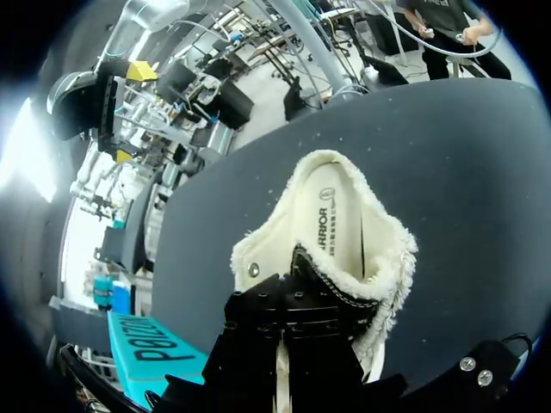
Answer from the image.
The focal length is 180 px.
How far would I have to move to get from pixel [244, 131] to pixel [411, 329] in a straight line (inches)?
86.3 in

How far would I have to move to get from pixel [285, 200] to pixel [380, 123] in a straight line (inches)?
6.4 in

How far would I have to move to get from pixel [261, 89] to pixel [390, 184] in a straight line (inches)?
110.3 in

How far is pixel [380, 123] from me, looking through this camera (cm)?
18.9 cm

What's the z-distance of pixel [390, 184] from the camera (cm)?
16.2 cm

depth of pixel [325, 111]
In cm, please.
25.3 cm

